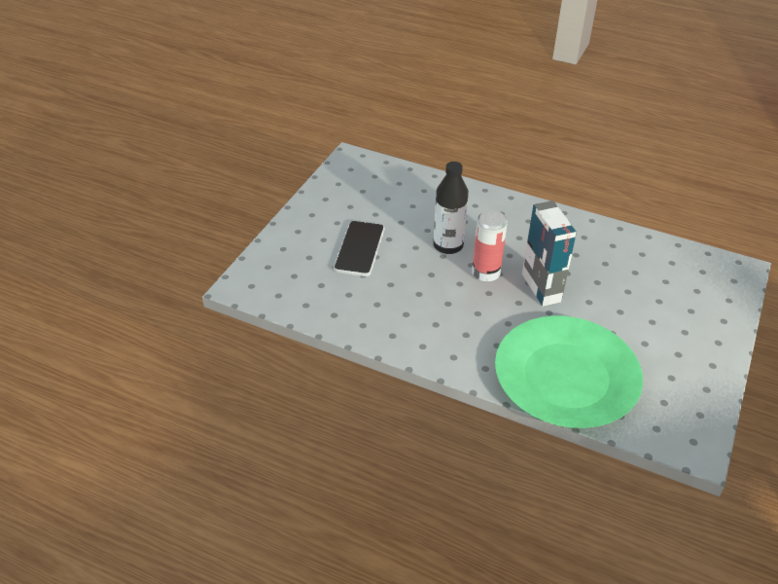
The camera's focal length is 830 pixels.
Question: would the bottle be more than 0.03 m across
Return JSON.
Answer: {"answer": true}

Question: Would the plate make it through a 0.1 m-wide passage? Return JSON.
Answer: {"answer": false}

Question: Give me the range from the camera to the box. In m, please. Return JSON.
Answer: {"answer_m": 1.42}

